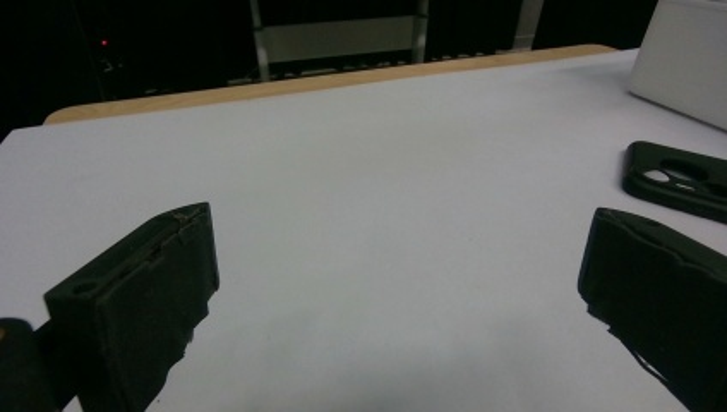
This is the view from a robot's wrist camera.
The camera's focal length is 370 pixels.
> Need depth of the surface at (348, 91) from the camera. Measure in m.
about 0.396 metres
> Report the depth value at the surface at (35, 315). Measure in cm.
about 17.6 centimetres
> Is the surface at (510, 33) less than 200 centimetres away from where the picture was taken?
no
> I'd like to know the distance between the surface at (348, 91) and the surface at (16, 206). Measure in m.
about 0.288 metres
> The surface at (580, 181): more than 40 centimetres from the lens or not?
no
